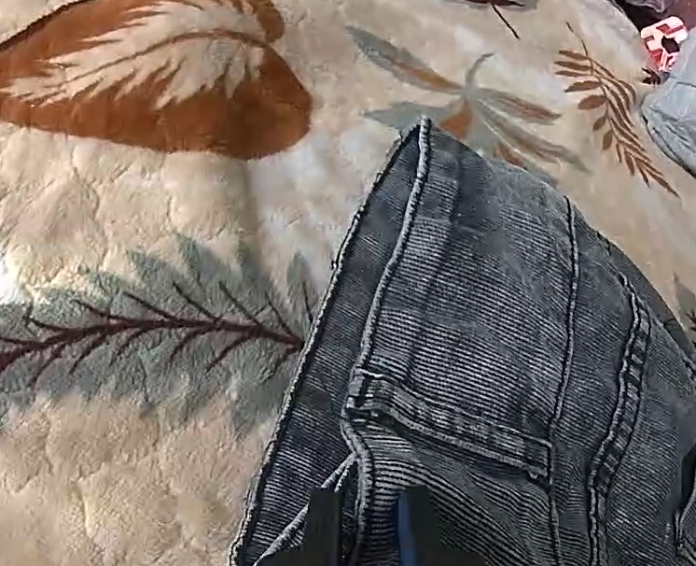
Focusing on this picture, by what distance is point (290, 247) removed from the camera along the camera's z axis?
210 mm

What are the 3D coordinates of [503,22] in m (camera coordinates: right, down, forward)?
(0.120, -0.209, 0.410)

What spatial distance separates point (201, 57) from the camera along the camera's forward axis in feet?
0.703

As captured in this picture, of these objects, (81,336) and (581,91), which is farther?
(581,91)

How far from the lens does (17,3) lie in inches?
7.83

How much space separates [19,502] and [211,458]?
59 millimetres

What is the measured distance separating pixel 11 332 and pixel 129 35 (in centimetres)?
12.7

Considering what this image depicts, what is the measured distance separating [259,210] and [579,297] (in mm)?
118

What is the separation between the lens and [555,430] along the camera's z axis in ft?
0.516

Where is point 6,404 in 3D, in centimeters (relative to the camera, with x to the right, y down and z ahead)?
(-9.8, 3.2, 14.0)

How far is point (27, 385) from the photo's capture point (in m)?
0.145

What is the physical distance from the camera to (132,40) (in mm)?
204

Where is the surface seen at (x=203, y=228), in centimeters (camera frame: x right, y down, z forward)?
(-4.9, -1.9, 19.0)

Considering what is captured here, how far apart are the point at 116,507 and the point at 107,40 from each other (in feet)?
0.574

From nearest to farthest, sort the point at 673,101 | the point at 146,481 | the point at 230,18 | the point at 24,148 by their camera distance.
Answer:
the point at 146,481 → the point at 24,148 → the point at 230,18 → the point at 673,101

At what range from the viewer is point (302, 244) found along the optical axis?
0.212 m

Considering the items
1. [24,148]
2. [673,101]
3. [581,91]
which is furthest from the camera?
[673,101]

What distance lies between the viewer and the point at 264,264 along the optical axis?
7.87 inches

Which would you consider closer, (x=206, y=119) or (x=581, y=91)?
(x=206, y=119)

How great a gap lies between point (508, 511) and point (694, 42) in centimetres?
54.7

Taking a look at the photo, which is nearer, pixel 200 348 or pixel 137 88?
pixel 200 348

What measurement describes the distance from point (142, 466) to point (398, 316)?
0.085 metres

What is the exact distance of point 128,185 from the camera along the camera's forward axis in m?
0.185
